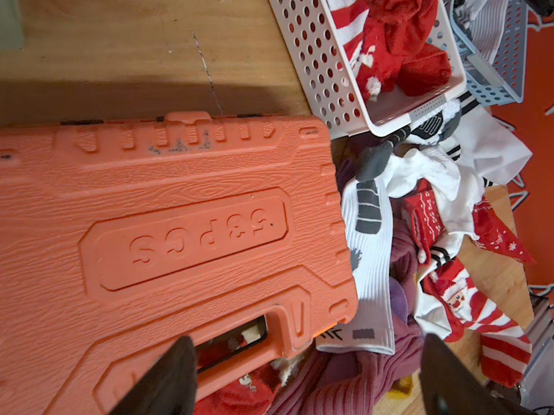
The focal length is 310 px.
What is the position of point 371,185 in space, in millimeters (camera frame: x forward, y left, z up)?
(339, -107, 24)

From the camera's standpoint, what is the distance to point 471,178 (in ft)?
1.364

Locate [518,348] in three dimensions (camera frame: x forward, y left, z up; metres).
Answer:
(0.444, -0.354, -0.192)

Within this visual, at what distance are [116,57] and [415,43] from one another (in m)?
0.314

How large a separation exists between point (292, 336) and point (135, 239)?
13.9 cm

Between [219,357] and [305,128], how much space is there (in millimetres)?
200

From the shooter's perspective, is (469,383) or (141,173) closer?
(469,383)

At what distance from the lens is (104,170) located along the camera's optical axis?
8.00 inches

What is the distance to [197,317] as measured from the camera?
22.8cm

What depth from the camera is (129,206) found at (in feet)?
0.687

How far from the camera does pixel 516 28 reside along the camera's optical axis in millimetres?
497

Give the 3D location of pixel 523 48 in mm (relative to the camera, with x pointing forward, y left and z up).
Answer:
(477, -428, 258)

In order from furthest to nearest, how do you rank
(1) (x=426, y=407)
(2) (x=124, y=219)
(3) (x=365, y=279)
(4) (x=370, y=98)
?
(4) (x=370, y=98) → (3) (x=365, y=279) → (2) (x=124, y=219) → (1) (x=426, y=407)

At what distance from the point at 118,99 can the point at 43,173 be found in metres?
0.095

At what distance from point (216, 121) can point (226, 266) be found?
10.3cm

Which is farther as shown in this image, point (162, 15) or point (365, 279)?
point (365, 279)

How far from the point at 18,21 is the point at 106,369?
0.201 meters

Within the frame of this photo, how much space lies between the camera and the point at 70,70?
0.797ft

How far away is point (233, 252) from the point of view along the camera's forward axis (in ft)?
0.798

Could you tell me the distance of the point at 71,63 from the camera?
0.243m

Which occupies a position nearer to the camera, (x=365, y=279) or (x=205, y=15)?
(x=205, y=15)

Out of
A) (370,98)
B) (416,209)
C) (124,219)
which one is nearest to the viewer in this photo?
(124,219)

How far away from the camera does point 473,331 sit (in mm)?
491
